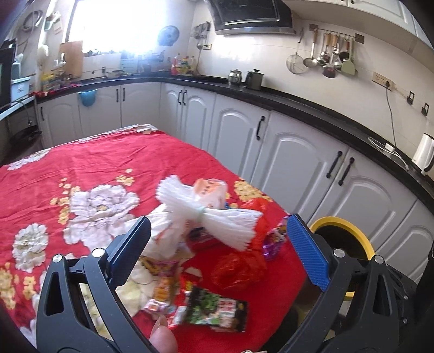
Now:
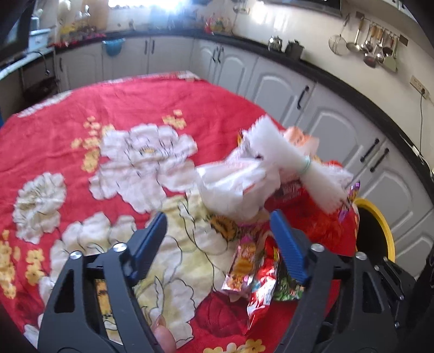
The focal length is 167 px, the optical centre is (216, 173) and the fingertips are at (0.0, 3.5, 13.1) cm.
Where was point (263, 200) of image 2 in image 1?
[175, 243]
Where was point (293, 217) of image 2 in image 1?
[216, 254]
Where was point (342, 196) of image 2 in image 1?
[247, 235]
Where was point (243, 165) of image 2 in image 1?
[158, 217]
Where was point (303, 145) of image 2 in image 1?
[210, 193]
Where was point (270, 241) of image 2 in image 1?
[184, 275]
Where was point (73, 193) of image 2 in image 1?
[53, 239]
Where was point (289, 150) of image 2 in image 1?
[183, 204]
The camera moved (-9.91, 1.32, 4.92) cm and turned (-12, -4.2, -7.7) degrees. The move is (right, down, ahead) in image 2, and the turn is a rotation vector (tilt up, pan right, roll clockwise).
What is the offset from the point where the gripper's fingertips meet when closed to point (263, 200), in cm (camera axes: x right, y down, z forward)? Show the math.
In image 1: (175, 243)
Lens distortion: too large to triangulate
Depth by eye ≈ 17.7 cm
Right of the camera ≈ 5.2 cm
Down from the camera ≈ 3.0 cm
From the fingertips = (right, down, depth) - fingertips = (5.2, 3.0, 17.7) - (0.0, 3.5, 13.1) = (5.2, -0.5, 4.6) cm
Would the fingertips close on that exact spot? no
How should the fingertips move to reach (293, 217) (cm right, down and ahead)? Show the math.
In image 1: (216, 254)
Lens distortion: too large to triangulate
Depth by eye ≈ 20.4 cm
Right of the camera ≈ 10.4 cm
Down from the camera ≈ 6.0 cm
From the fingertips = (right, down, depth) - fingertips = (10.4, 6.0, 20.4) - (0.0, 3.5, 13.1) = (10.4, 2.5, 7.3) cm
Would the fingertips close on that exact spot? no
